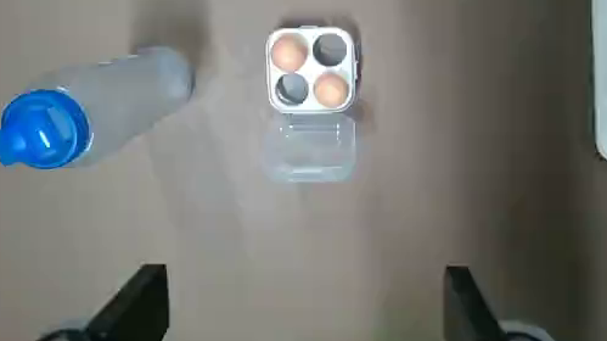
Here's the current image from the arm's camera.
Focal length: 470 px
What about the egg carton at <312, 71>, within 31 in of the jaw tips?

yep

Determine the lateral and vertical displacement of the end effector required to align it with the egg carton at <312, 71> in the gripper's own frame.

left: 1.0 in and up: 2.2 in

